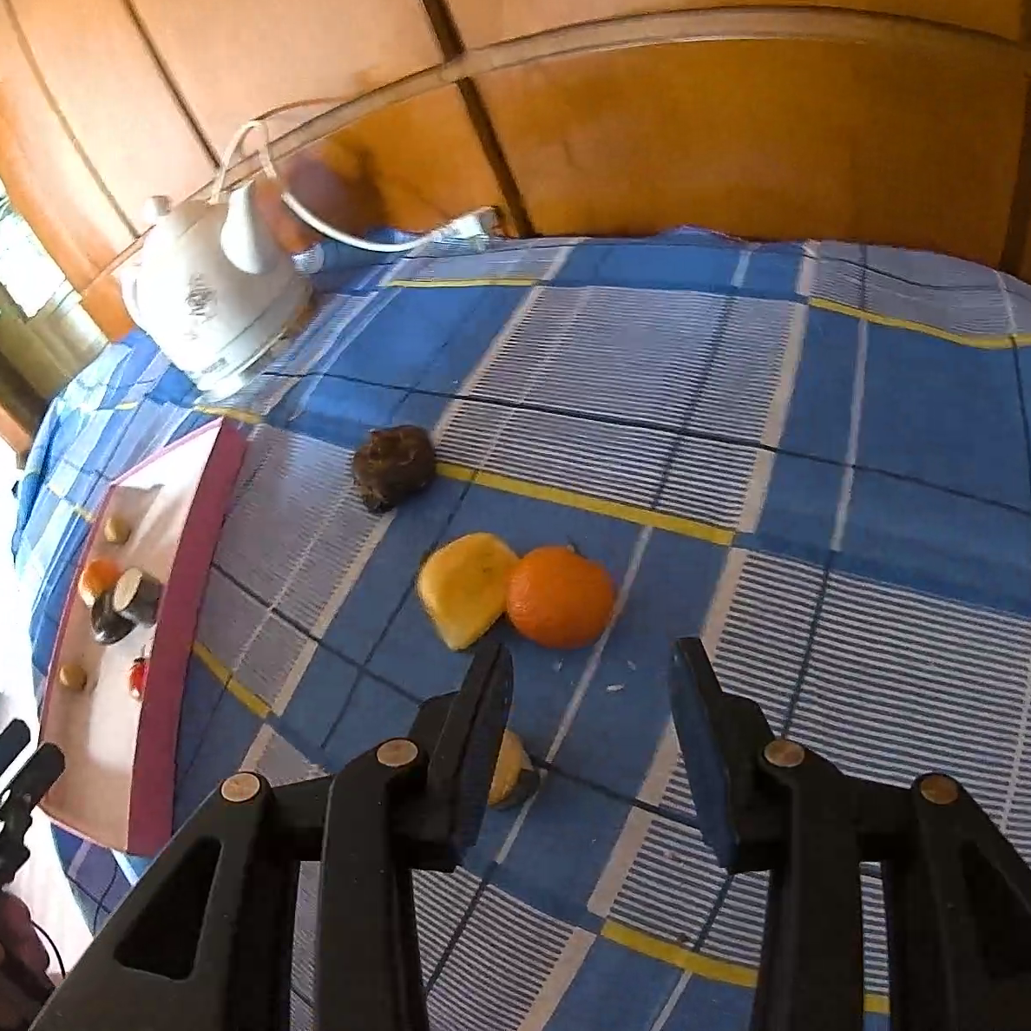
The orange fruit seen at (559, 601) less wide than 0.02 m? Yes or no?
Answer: No.
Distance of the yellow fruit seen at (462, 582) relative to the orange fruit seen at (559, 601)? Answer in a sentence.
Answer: The orange fruit seen at (559, 601) and the yellow fruit seen at (462, 582) are 0.044 m apart.
